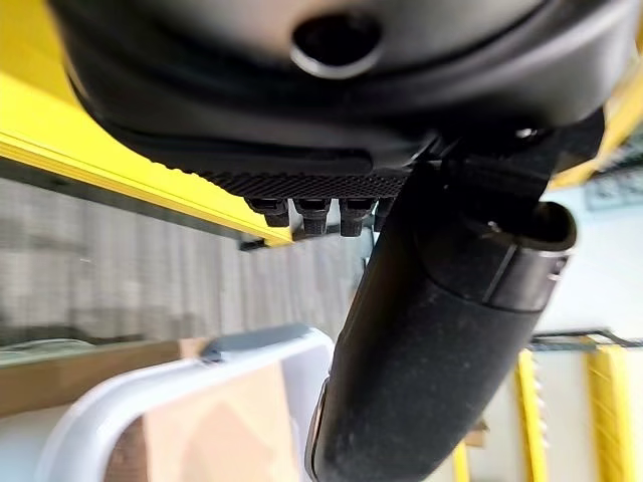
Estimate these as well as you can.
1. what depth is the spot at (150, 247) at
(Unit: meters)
about 0.757 m
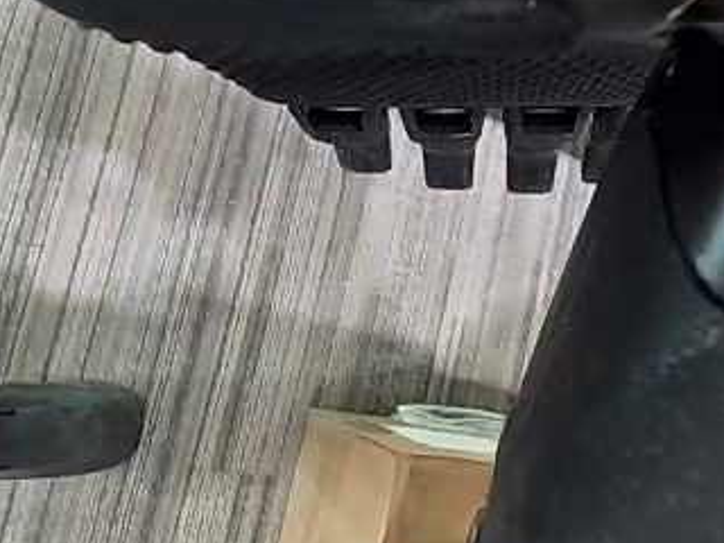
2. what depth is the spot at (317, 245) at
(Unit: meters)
about 0.619 m
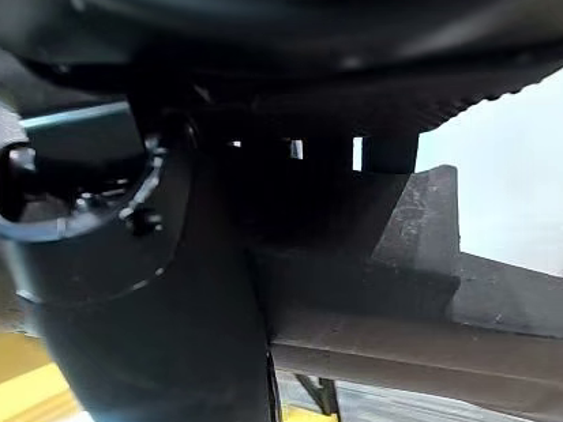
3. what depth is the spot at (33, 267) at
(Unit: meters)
about 0.060 m
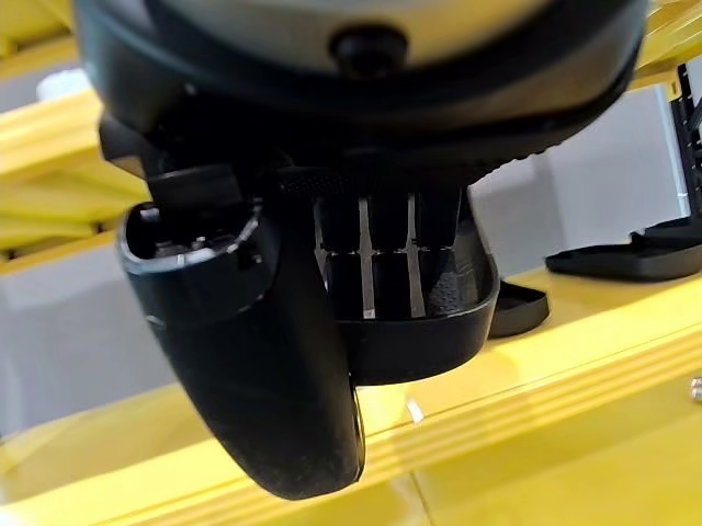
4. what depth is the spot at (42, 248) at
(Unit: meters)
about 0.484 m
